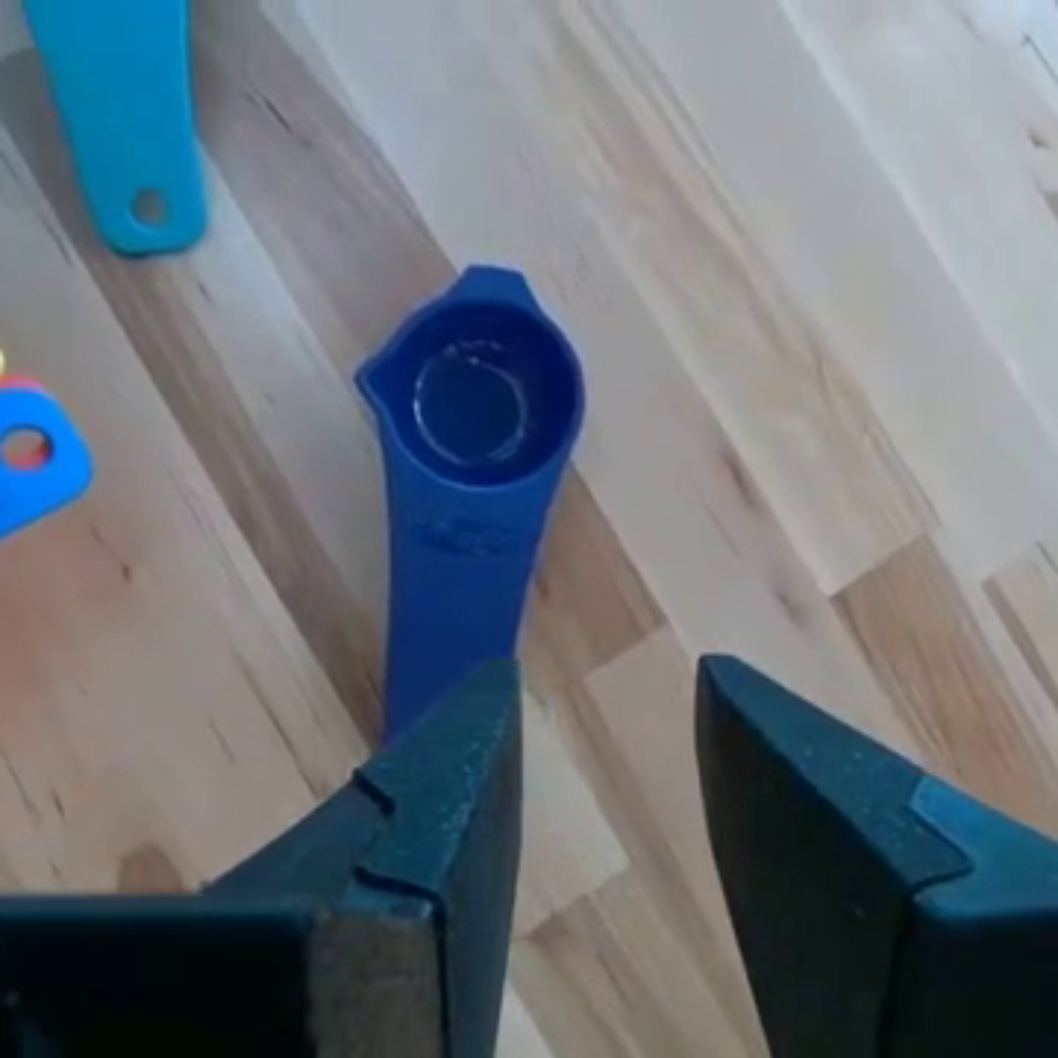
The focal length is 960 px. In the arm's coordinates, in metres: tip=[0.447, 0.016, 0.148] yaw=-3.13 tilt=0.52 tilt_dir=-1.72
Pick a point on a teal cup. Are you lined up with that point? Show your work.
Teal cup: at (130, 104)
Where the gripper would land: (515, 683)
Offset right in the image: about -0.104 m
Offset up in the image: about 0.149 m
Image right, in the arm's axes = (cos(yaw), sin(yaw)) = (cos(-3.13), sin(-3.13)) = (-1.000, -0.012)
Image up, in the arm's axes = (-sin(yaw), cos(yaw)) = (0.012, -1.000)
Move = offset right * image right + offset up * image up = -0.104 * (-1.000, -0.012) + 0.149 * (0.012, -1.000) = (0.106, -0.148) m
Target = tip + move = (0.447, 0.016) + (0.106, -0.148) = (0.553, -0.132) m
Distance to move = sqrt(0.106^2 + (-0.148)^2) = 0.182 m
Lined up (within 0.02 m)? 0.182 >= 0.02, so no
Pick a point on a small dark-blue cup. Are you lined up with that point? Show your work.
Small dark-blue cup: at (468, 412)
Where the gripper would land: (515, 683)
Offset right in the image: about -0.014 m
Offset up in the image: about 0.073 m
Image right, in the arm's axes = (cos(yaw), sin(yaw)) = (cos(-3.13), sin(-3.13)) = (-1.000, -0.012)
Image up, in the arm's axes = (-sin(yaw), cos(yaw)) = (0.012, -1.000)
Move = offset right * image right + offset up * image up = -0.014 * (-1.000, -0.012) + 0.073 * (0.012, -1.000) = (0.015, -0.073) m
Target = tip + move = (0.447, 0.016) + (0.015, -0.073) = (0.462, -0.057) m
Distance to move = sqrt(0.015^2 + (-0.073)^2) = 0.075 m
Lined up (within 0.02 m)? 0.075 >= 0.02, so no
